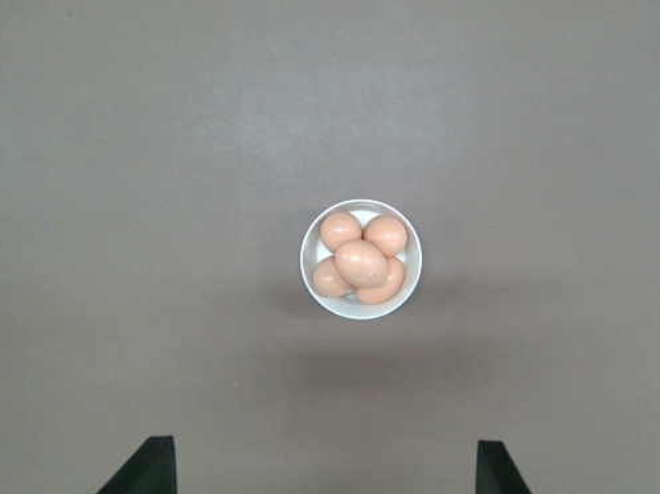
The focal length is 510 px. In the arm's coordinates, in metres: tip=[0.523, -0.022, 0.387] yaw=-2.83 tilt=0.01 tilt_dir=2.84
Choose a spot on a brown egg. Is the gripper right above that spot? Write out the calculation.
Brown egg: at (371, 296)
Spot straight below the gripper: (346, 283)
Gap right in the image ≈ 0.024 m
Gap up in the image ≈ -0.014 m
Image right, in the arm's axes = (cos(yaw), sin(yaw)) = (cos(-2.83), sin(-2.83)) = (-0.952, -0.307)
Image up, in the arm's axes = (-sin(yaw), cos(yaw)) = (0.307, -0.952)
Move = gap right × image right + gap up × image up = 0.024 × (-0.952, -0.307) + (-0.014) × (0.307, -0.952) = (-0.027, 0.006) m
Goal = tip + move = (0.523, -0.022) + (-0.027, 0.006) = (0.496, -0.016) m
Distance to move = √((-0.027)² + 0.006²) = 0.028 m
Lined up (within 0.02 m)? 0.028 ≥ 0.02, so no
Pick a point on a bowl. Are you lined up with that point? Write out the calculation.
Bowl: at (363, 209)
Spot straight below the gripper: (346, 283)
Gap right in the image ≈ 0.018 m
Gap up in the image ≈ 0.072 m
Image right, in the arm's axes = (cos(yaw), sin(yaw)) = (cos(-2.83), sin(-2.83)) = (-0.952, -0.307)
Image up, in the arm's axes = (-sin(yaw), cos(yaw)) = (0.307, -0.952)
Move = gap right × image right + gap up × image up = 0.018 × (-0.952, -0.307) + 0.072 × (0.307, -0.952) = (0.005, -0.074) m
Goal = tip + move = (0.523, -0.022) + (0.005, -0.074) = (0.528, -0.096) m
Distance to move = √(0.005² + (-0.074)²) = 0.074 m
Lined up (within 0.02 m)? 0.074 ≥ 0.02, so no
